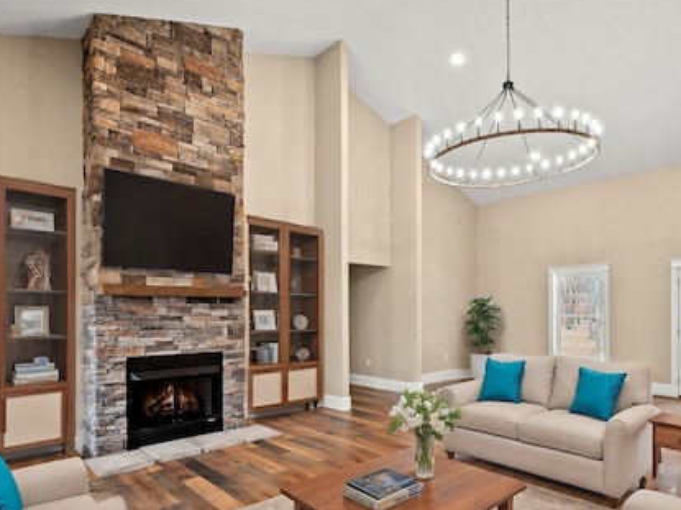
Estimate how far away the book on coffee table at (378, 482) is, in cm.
234.4
